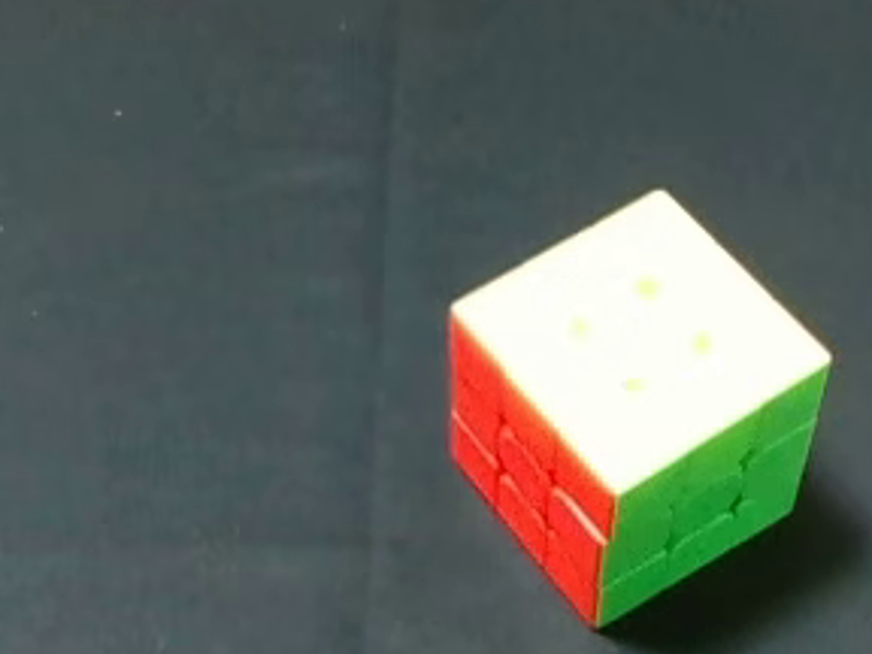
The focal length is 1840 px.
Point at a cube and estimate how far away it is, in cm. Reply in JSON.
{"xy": [637, 410], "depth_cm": 36.1}
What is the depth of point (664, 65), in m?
0.480
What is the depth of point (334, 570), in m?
0.401
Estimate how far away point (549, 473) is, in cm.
37.3
